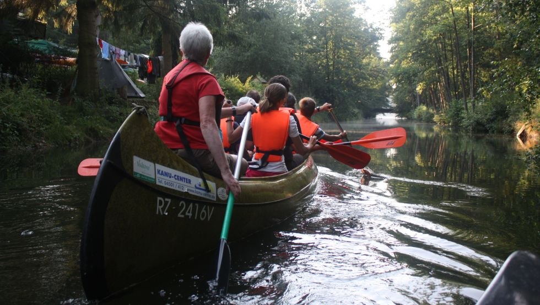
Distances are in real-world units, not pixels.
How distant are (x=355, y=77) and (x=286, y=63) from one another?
9403 millimetres

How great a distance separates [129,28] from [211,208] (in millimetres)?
13326

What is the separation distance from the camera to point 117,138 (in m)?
2.52

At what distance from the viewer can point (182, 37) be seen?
3.18 meters

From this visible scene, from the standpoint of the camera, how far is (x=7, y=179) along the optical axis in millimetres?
6215

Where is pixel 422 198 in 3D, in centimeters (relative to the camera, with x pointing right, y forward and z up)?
(217, 616, -65)

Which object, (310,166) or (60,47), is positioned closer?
(310,166)

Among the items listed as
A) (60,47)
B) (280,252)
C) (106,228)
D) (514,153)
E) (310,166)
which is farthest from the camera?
(60,47)

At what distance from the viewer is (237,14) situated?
17.8 metres

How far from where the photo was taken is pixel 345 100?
133 feet

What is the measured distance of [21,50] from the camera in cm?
1315

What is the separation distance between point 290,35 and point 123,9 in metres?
23.8

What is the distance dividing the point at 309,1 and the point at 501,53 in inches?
867

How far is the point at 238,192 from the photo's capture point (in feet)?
10.9

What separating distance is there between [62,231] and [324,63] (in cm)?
3875

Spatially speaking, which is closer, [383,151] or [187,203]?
[187,203]

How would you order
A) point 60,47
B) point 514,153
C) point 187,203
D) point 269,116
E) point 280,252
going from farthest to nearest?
1. point 60,47
2. point 514,153
3. point 269,116
4. point 280,252
5. point 187,203

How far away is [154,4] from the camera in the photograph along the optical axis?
14570 mm

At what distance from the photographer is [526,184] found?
7180mm

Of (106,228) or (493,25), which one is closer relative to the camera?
(106,228)

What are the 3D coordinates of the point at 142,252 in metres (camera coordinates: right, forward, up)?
(-0.81, 2.76, -0.64)

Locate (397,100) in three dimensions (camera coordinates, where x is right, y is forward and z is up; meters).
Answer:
(17.34, 58.97, 7.07)

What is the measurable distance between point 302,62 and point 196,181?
1509 inches
